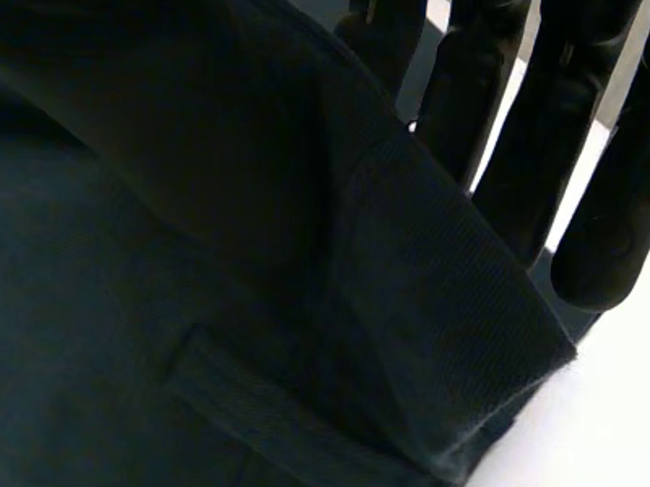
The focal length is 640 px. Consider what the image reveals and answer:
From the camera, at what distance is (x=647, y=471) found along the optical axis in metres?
0.28

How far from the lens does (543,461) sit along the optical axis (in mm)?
260

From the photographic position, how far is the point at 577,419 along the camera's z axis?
283mm

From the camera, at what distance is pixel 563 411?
28.4cm

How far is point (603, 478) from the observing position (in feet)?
0.87

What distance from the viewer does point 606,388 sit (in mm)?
306

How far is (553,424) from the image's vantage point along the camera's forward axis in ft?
0.91

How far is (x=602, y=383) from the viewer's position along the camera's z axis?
0.31 metres

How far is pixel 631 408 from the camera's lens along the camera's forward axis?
0.30 meters
